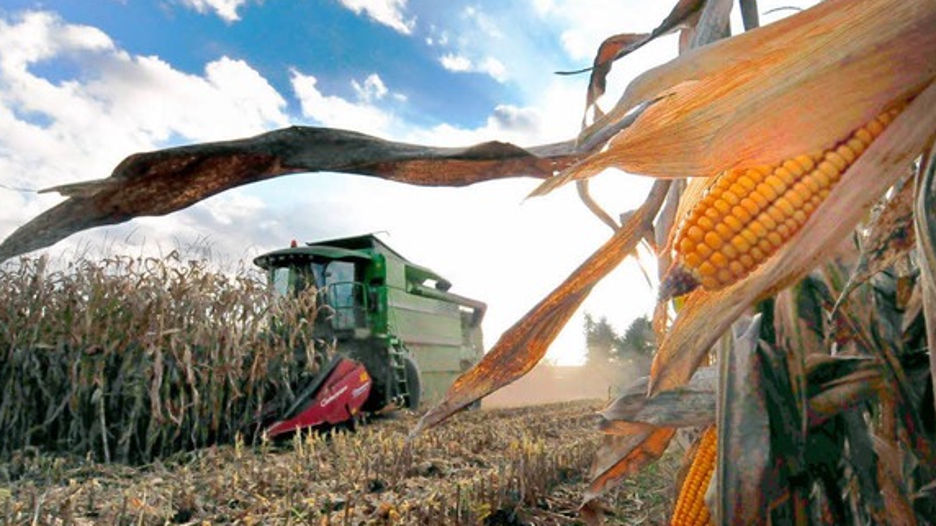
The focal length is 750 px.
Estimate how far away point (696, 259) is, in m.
0.335
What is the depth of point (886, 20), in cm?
33.6
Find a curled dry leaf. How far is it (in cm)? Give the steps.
Pixel: (545, 317)
Endpoints: (414, 431), (666, 192)
Span in the image = √((666 - 414)² + (431 - 192)²) = 347 px
Actual span ≈ 19.8 cm
Depth = focal length × actual span / span in the image = 750 × 19.8 / 347 = 42.8 cm
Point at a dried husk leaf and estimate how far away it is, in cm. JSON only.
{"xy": [812, 69], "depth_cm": 34.1}
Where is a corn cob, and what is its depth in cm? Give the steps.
Pixel: (758, 213)
Endpoints: (661, 285), (900, 107)
Span in the image = √((900 - 661)² + (285 - 107)²) = 298 px
Actual span ≈ 13.7 cm
Depth = focal length × actual span / span in the image = 750 × 13.7 / 298 = 34.5 cm
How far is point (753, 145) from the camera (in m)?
0.349
